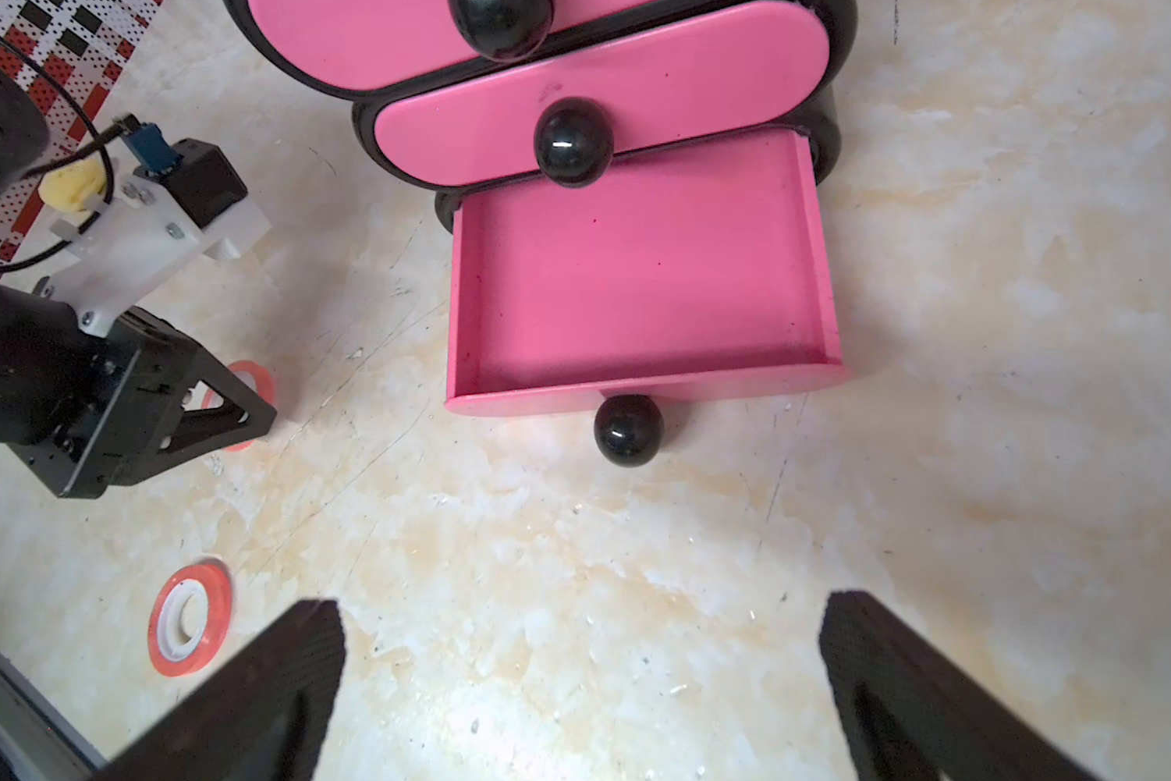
How much jaw opening does the smaller knob at pixel (573, 133) require?
A) 2.9 cm B) 4.2 cm
A) 2.9 cm
Along the viewing direction, how far away is the smaller knob at pixel (573, 133)?
A) 19.4 cm B) 32.4 cm C) 54.1 cm D) 90.3 cm
A) 19.4 cm
How far would I have to move to get from the smaller knob at pixel (573, 133) to the bottom drawer at pixel (651, 282) in a straight line?
A) 4.4 cm B) 9.4 cm C) 42.5 cm D) 20.0 cm
B) 9.4 cm
